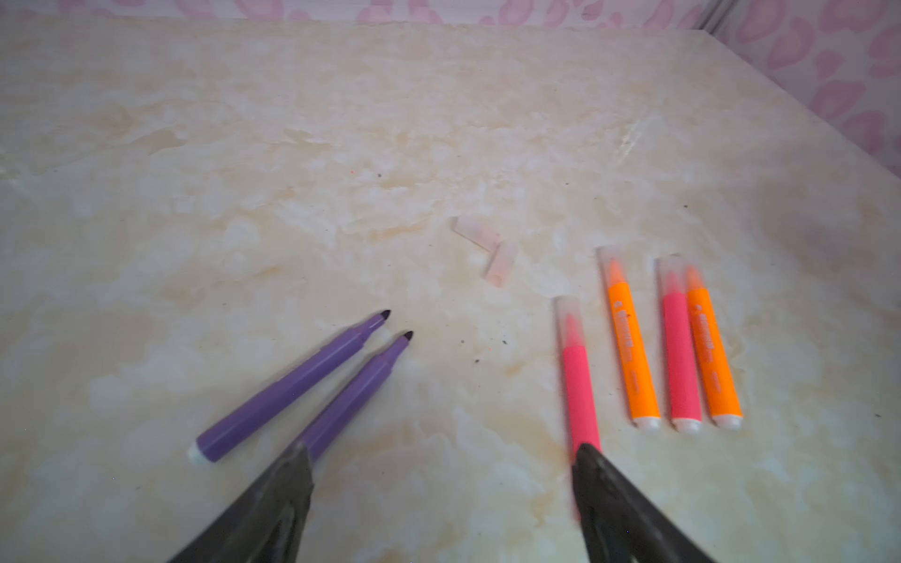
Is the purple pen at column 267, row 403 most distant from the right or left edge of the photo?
right
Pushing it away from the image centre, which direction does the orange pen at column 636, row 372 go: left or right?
right
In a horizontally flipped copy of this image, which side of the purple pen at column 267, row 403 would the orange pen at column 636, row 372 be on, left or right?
left
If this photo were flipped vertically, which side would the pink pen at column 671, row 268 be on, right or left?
right
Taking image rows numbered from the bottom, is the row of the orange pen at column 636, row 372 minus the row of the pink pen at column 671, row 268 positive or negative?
negative
